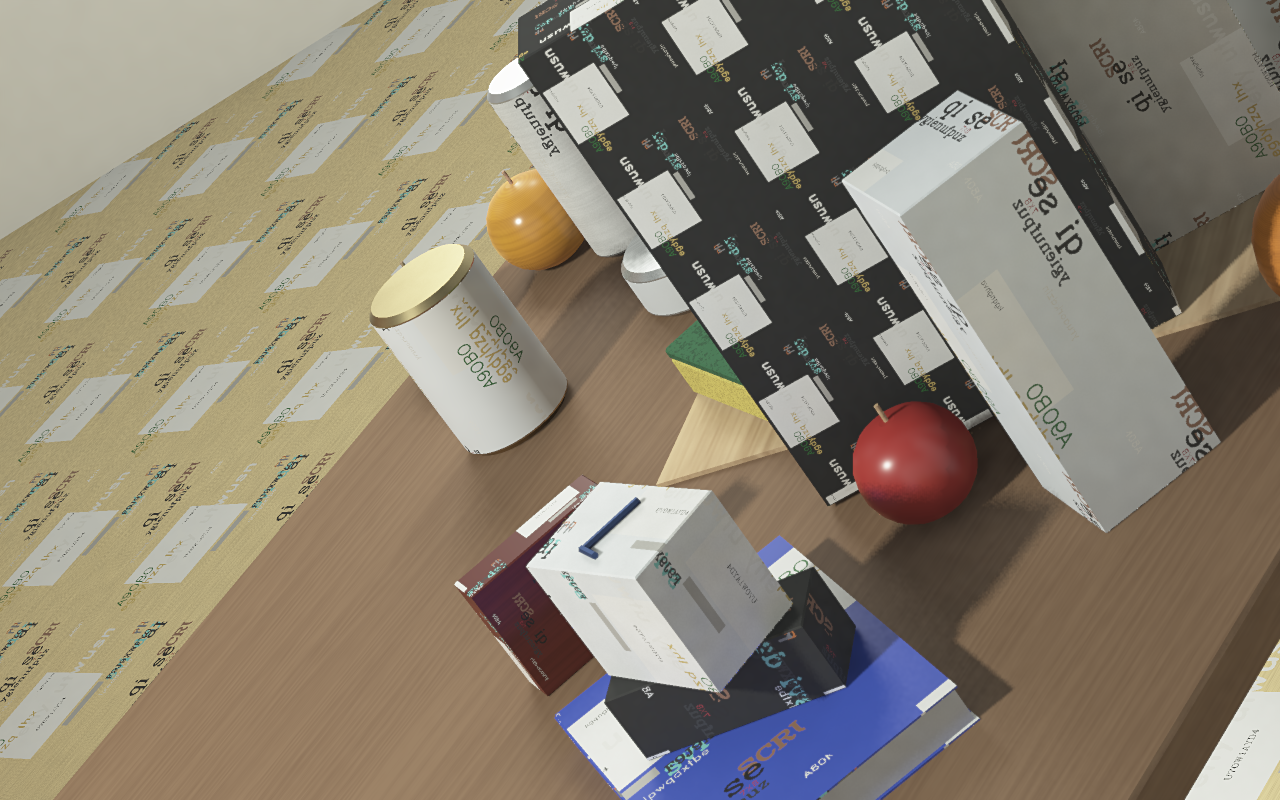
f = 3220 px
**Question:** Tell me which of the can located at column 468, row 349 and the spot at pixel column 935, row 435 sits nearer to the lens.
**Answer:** The spot at pixel column 935, row 435.

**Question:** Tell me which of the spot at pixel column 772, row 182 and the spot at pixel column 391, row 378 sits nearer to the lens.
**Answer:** The spot at pixel column 772, row 182.

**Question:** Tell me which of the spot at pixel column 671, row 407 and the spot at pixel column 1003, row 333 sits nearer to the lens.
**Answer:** The spot at pixel column 1003, row 333.

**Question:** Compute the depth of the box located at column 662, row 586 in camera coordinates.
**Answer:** Roughly 1.42m.

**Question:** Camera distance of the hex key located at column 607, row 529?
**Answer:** Roughly 1.46m.

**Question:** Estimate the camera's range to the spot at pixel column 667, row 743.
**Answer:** Roughly 1.50m.

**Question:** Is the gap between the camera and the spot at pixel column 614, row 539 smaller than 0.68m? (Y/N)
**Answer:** N.

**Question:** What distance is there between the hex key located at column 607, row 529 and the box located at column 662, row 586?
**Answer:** Roughly 0.05m.

